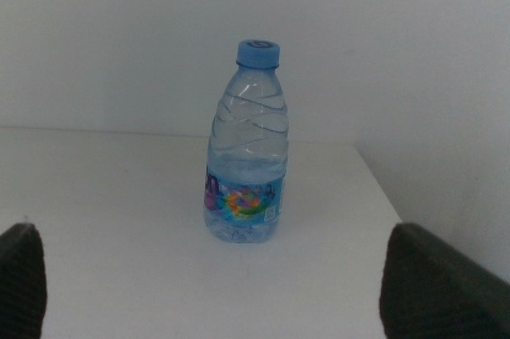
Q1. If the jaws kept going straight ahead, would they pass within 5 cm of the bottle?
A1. no

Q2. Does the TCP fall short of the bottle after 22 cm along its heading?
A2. yes

